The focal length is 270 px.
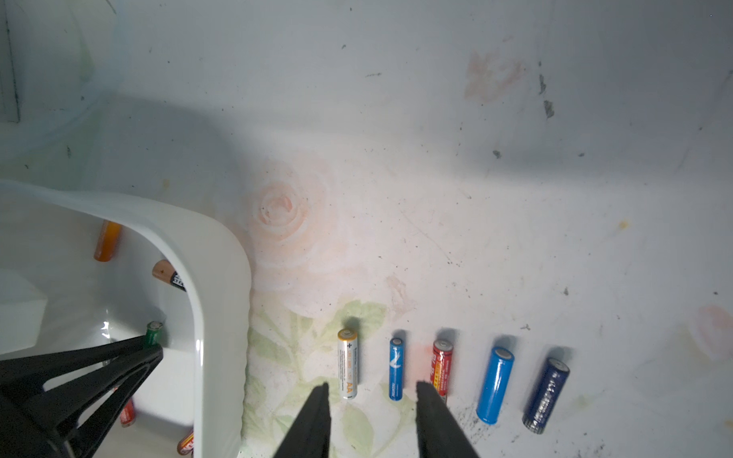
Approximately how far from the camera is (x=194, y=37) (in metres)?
0.179

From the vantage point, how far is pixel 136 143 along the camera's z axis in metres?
0.201

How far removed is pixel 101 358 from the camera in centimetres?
18.6

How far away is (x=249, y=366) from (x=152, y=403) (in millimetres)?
114

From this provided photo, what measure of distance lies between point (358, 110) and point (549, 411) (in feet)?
0.722

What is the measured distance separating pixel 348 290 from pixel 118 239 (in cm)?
19.3

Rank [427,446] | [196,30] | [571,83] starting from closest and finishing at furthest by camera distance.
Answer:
[427,446]
[571,83]
[196,30]

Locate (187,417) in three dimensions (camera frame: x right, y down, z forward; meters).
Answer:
(-0.165, 0.162, 0.241)

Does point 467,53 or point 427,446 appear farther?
point 467,53

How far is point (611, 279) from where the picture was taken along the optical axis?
0.163 meters

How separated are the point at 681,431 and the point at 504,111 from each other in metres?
0.226

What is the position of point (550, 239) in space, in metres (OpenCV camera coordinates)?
(0.112, 0.006, 0.165)

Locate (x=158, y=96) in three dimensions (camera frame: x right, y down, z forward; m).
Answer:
(-0.145, -0.086, 0.190)

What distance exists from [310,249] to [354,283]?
0.128 feet

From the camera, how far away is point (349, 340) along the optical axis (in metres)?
0.187

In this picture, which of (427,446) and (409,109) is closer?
(427,446)

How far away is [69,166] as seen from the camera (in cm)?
21.5

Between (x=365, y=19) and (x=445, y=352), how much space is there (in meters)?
0.197

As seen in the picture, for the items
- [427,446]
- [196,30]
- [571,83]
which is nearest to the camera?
[427,446]

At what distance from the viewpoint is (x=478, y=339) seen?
7.23 inches

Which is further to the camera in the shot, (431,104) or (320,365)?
(320,365)

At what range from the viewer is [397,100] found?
16.5cm

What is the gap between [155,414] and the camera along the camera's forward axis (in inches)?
9.64
